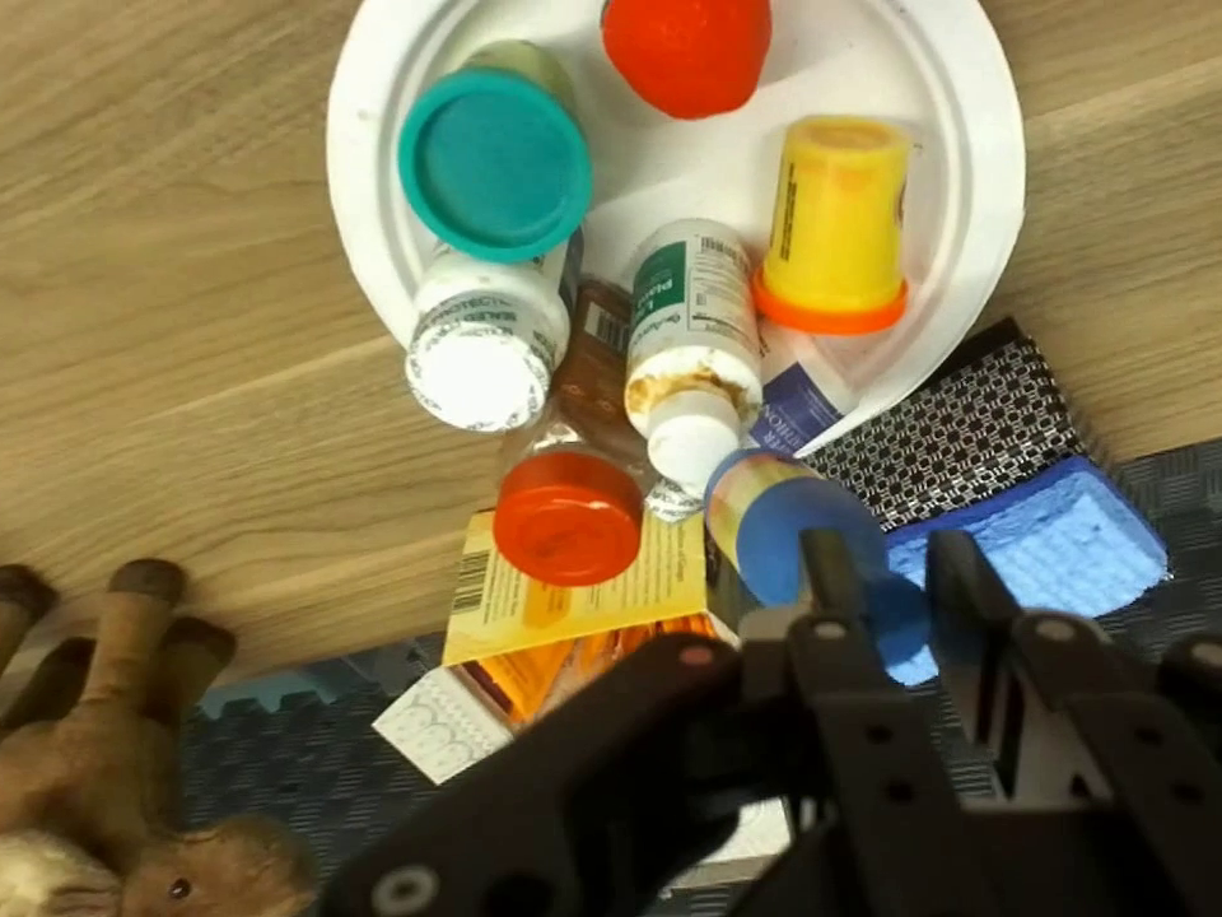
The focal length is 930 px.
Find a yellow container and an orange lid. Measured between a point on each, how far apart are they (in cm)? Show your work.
Yellow container: pixel (833, 291), depth ≈ 28.9 cm
Orange lid: pixel (567, 526), depth ≈ 27.6 cm
Difference across the image ≈ 10.8 cm
Depth difference = 28.9 - 27.6 = 1.3 cm
Total distance = √(difference across the image² + depth difference²) = √(10.8² + 1.3²) = 10.9 cm
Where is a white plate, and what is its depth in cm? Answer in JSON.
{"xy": [884, 59], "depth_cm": 27.9}
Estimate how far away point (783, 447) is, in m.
0.332
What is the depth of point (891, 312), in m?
0.300
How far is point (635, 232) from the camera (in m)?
0.325
